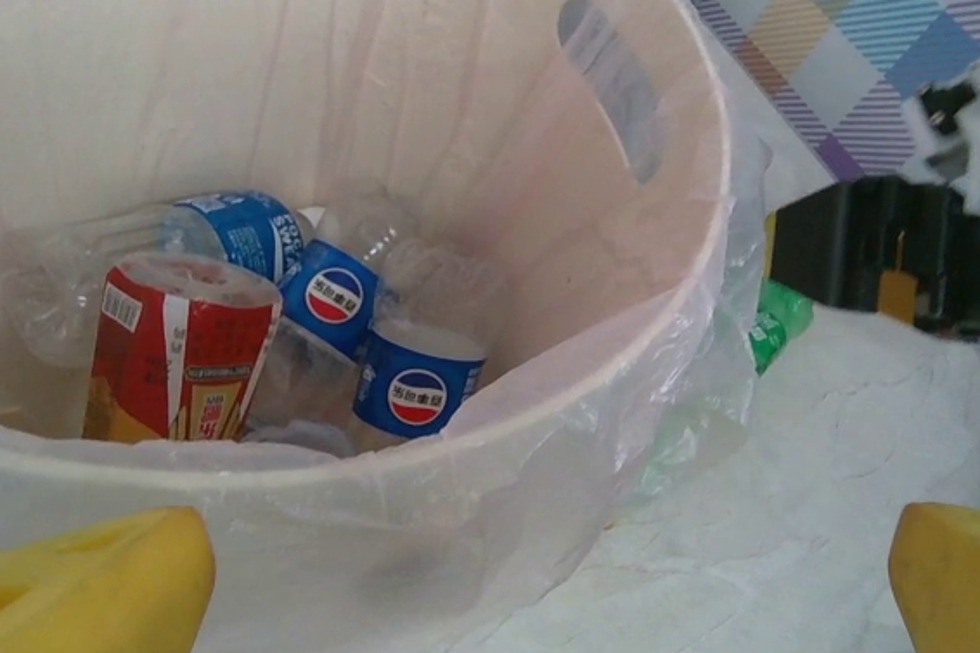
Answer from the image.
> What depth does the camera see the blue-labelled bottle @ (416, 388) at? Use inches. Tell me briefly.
Around 12.7 inches.
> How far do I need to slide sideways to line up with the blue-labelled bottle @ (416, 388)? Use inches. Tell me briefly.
2.4 inches left, roughly.
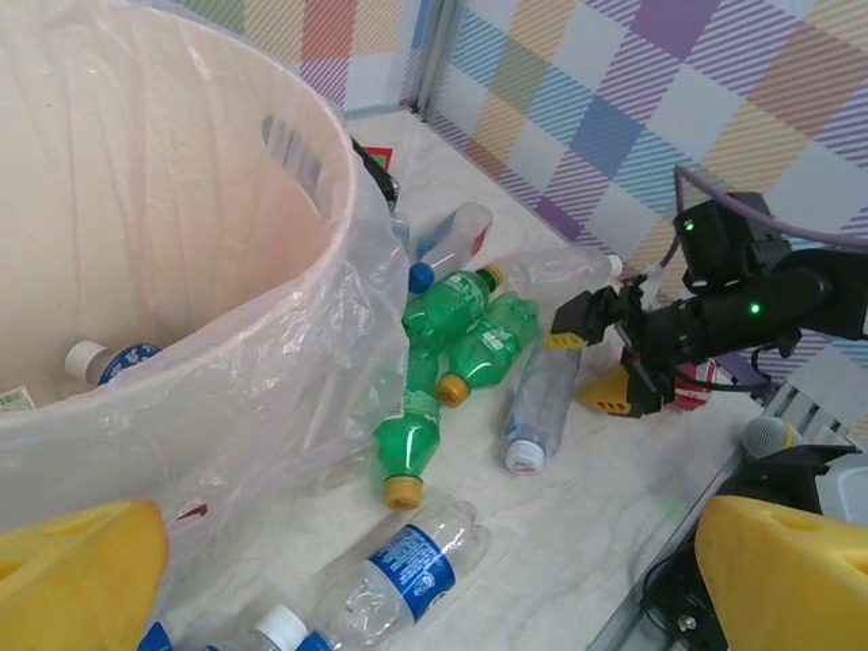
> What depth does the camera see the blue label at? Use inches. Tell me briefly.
Around 14.4 inches.
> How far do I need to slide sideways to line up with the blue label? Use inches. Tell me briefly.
0.6 inches left, roughly.
